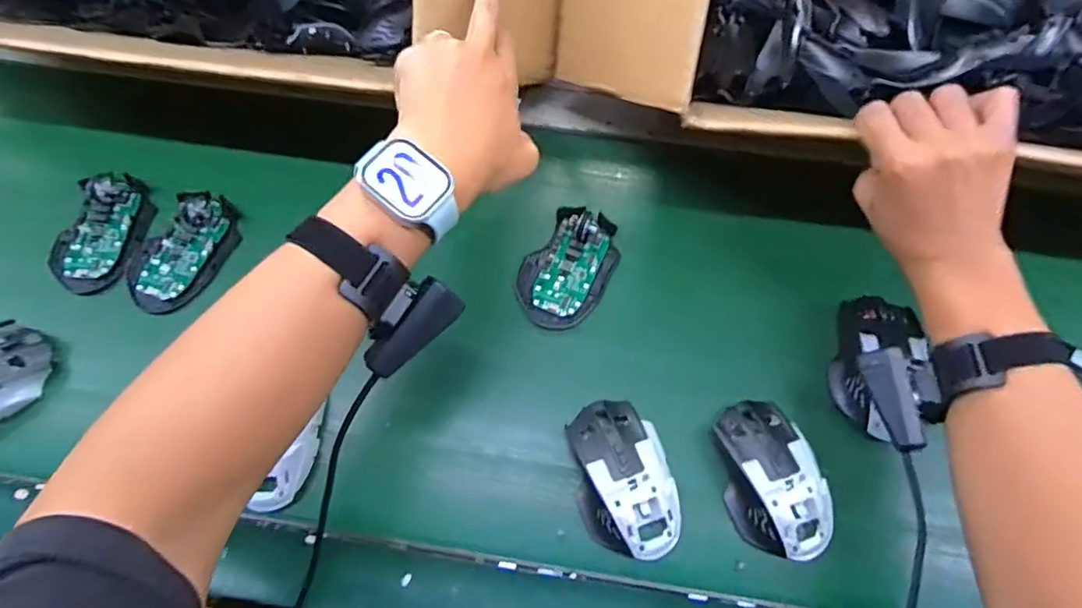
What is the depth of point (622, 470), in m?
0.418
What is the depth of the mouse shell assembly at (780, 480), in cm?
43.6
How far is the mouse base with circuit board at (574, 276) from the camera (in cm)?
51.3
